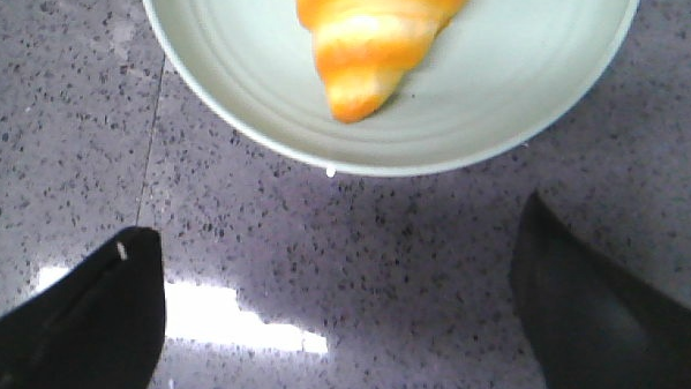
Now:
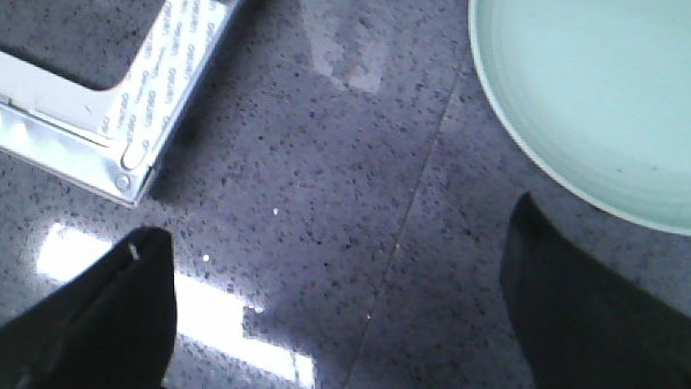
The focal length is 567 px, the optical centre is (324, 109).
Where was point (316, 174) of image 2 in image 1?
[21, 203]
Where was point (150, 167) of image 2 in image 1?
out of view
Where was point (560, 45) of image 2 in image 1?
out of view
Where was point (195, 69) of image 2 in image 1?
out of view
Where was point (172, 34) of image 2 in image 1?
out of view
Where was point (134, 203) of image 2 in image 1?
out of view
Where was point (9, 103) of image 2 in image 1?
out of view
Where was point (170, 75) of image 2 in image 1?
out of view
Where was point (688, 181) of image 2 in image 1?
[437, 94]
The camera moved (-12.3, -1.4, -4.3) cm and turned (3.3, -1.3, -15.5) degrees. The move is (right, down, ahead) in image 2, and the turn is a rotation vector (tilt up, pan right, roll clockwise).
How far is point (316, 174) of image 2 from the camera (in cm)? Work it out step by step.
Match in image 1: (21, 203)
Lens distortion: small
With the camera's turn undone = (21, 203) rotated by (-3.3, 1.3, 15.5) degrees = (17, 152)
Disparity in x = 17 − 316 = -299 px
Pixels from centre = 17 − 324 = -307 px
Depth = (focal length × move right − pixels from centre × move ahead) ÷ disparity = (567 × (-12.3) − (-307) × (-4.3)) ÷ (-299) = (-6974.1 − 1320.1) ÷ (-299) = -8294.2 ÷ (-299) = 27.7 cm
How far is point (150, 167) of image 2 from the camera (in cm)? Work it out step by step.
Match in image 1: out of view, so can't triangulate
Estimated depth ≈ 24.3 cm
